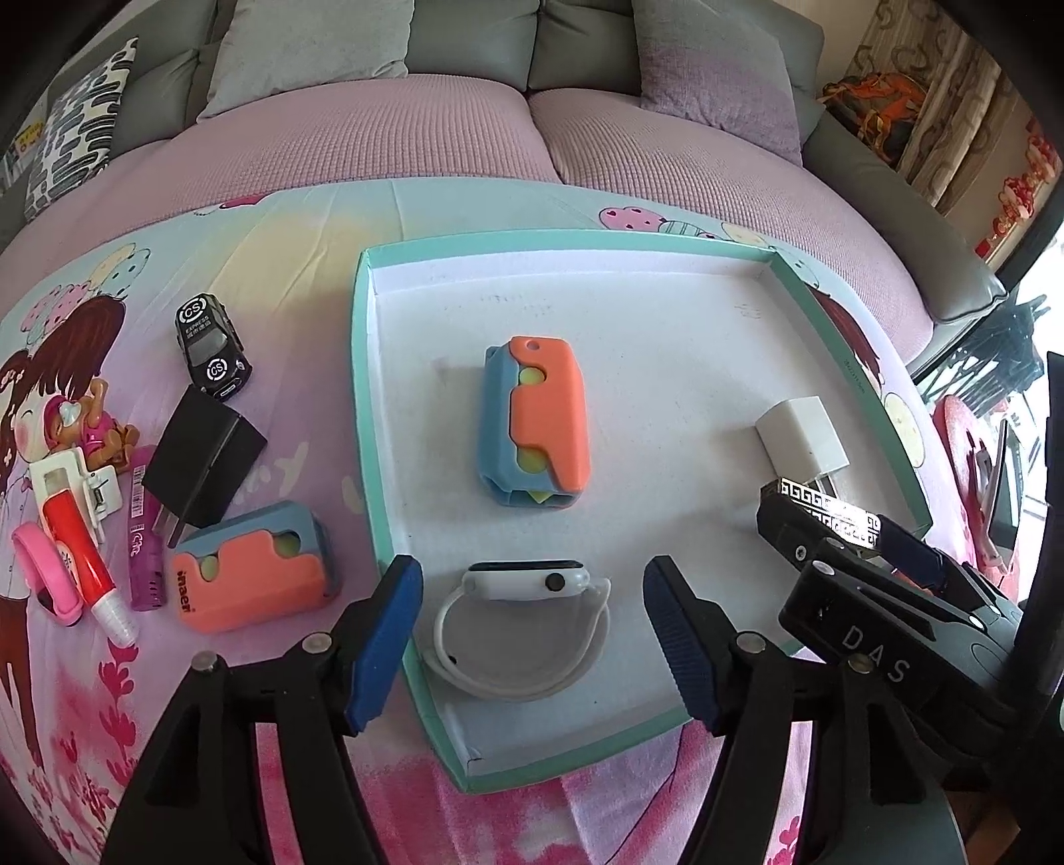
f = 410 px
<question>Check whether the orange-and-blue toy measures more than 3 inches from side to side.
Options: Yes | No</question>
<answer>No</answer>
<question>Compute the norm of the vector from the black toy car at column 209, row 346 to the black charger at column 202, row 466.
Options: 10.9 inches | 2.7 inches | 6.8 inches | 4.3 inches</question>
<answer>2.7 inches</answer>
<question>Report the depth value at the black toy car.
Options: 5.8 inches | 3.7 inches</question>
<answer>5.8 inches</answer>
<question>Which is closest to the camera between the pink-covered sofa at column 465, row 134 and the teal-rimmed tray?
Options: the pink-covered sofa | the teal-rimmed tray</question>
<answer>the teal-rimmed tray</answer>
<question>Measure how far the white smartwatch at column 525, row 579 and the teal-rimmed tray at column 362, row 398 are from each other.
Options: 2.0 inches | 9.6 inches | 3.4 inches | 5.7 inches</question>
<answer>3.4 inches</answer>
<question>What distance is the orange-and-blue toy from the camera at?
Options: 4.3 inches | 6.0 inches</question>
<answer>6.0 inches</answer>
